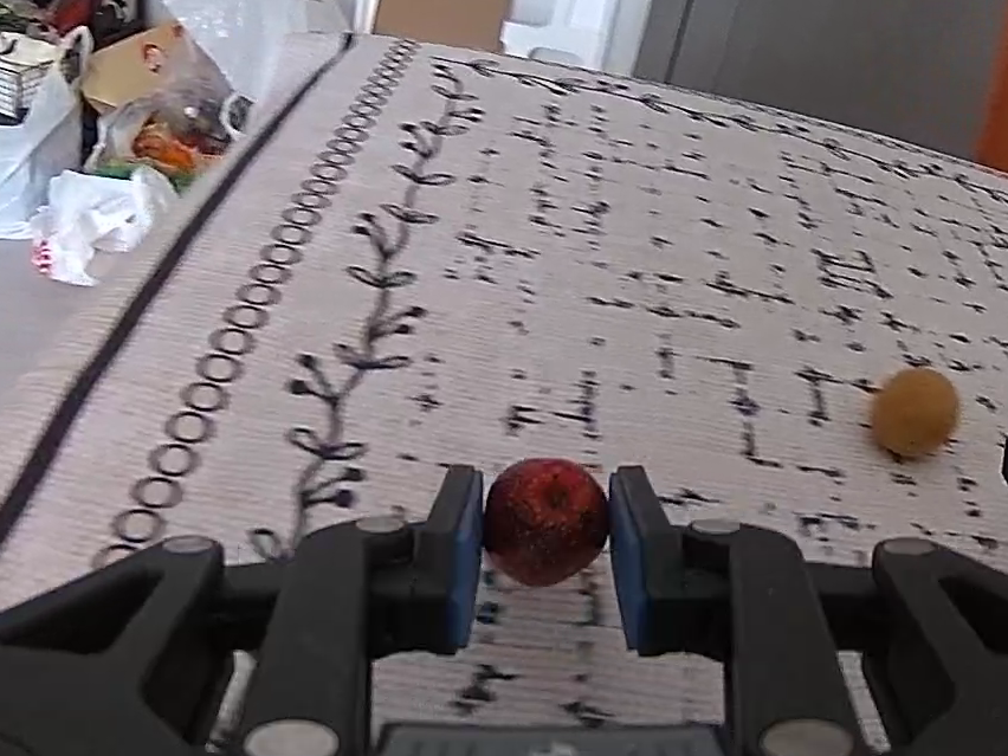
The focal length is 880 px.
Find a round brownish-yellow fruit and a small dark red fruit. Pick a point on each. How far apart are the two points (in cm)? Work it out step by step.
Round brownish-yellow fruit: at (917, 405), depth ≈ 23.0 cm
Small dark red fruit: at (543, 522), depth ≈ 13.4 cm
Gap in the image plane ≈ 10.3 cm
Depth gap = 23.0 - 13.4 = 9.6 cm
Total distance = √(gap in the image plane² + depth gap²) = √(10.3² + 9.6²) = 14.1 cm
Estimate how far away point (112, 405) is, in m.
0.194
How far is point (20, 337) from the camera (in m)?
1.173
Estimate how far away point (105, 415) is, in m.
0.191
